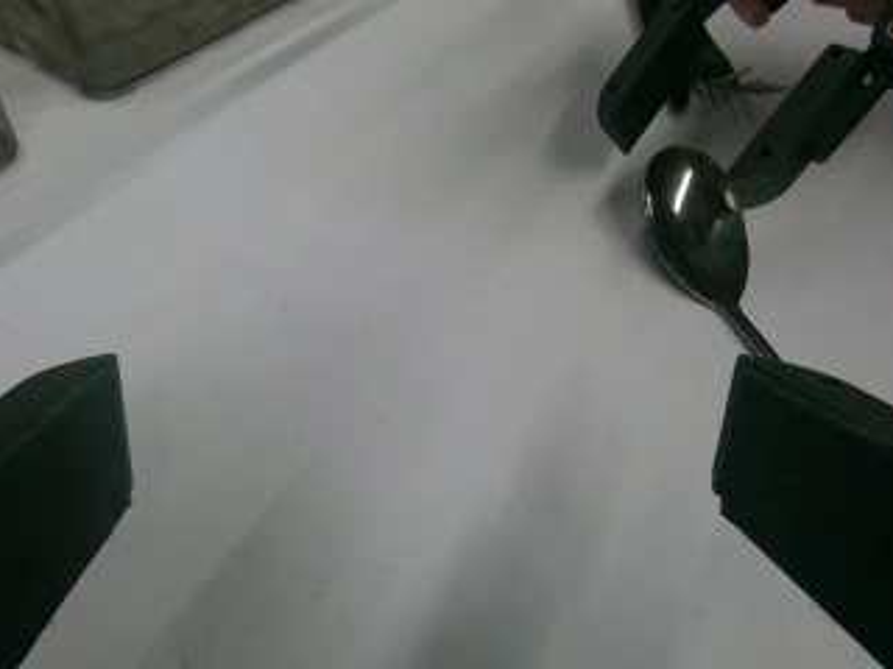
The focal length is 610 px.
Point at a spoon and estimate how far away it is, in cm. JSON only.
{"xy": [693, 216], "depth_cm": 17.5}
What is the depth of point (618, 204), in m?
0.197
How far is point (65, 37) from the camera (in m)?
0.189
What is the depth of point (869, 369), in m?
0.166
